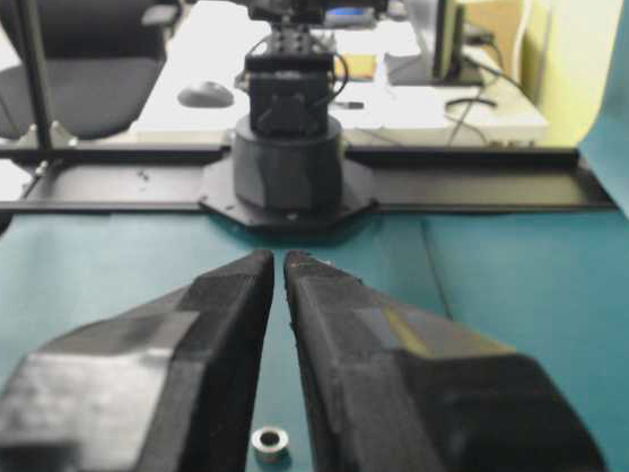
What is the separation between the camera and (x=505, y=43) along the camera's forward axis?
1936 mm

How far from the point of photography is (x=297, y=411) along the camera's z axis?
0.528m

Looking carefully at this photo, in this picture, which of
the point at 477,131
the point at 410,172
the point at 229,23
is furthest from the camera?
the point at 229,23

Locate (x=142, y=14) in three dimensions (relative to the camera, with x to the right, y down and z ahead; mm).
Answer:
(-443, -573, 1887)

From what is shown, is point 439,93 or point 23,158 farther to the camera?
point 439,93

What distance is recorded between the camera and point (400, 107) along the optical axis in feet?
3.803

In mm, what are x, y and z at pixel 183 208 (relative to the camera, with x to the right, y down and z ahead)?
(-143, -30, 797)

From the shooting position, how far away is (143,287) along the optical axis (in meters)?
0.674

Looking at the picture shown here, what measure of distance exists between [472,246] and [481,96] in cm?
54.8

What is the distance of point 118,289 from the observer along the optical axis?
0.670 metres

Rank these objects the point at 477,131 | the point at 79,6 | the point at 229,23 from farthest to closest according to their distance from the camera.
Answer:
the point at 79,6 > the point at 229,23 > the point at 477,131

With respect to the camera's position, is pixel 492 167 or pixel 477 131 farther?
pixel 477 131

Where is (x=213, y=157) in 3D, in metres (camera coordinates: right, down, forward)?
(-0.126, -0.099, 0.920)

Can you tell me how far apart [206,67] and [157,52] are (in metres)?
0.689

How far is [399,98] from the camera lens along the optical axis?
1.195 meters

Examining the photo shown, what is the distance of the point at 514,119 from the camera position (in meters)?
1.130

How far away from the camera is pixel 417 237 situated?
747 millimetres

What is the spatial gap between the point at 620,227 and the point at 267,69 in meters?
0.399

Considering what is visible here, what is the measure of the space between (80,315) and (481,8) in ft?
5.021

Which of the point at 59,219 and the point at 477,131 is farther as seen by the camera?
the point at 477,131

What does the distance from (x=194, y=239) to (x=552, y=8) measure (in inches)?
55.31

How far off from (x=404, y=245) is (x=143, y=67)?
136.9 centimetres

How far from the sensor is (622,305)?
645 mm
